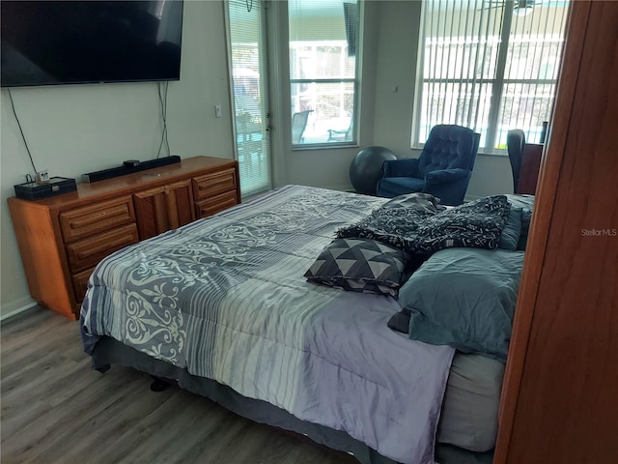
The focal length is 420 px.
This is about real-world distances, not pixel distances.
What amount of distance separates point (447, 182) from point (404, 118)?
140 centimetres

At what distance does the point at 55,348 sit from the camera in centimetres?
241

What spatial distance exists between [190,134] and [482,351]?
11.1ft

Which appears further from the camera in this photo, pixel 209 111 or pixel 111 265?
pixel 209 111

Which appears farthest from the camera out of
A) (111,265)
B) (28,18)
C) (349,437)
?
(28,18)

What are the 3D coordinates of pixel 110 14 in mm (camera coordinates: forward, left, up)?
(2926, 1375, 1502)

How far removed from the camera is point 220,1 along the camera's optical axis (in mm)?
3953

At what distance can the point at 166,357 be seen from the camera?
1.77 metres

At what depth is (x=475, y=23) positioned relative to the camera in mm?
4438

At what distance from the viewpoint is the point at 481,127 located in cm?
471

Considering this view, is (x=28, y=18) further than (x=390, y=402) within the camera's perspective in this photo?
Yes

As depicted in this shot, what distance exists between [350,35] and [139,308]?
4.19 m

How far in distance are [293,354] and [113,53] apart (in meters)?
2.68

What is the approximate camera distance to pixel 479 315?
127cm

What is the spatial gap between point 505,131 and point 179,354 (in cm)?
424

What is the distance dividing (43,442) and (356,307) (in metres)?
1.44

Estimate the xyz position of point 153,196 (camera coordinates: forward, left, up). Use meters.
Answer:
(3.04, 1.12, 0.25)

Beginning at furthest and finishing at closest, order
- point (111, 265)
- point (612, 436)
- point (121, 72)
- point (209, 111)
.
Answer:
point (209, 111) > point (121, 72) > point (111, 265) > point (612, 436)

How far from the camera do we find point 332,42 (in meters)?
4.84

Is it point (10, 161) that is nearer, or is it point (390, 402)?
point (390, 402)

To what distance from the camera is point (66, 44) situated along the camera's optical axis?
2748 millimetres

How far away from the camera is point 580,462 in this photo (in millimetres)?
906

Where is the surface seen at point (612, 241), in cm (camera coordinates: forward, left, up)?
(77, -56, -2)
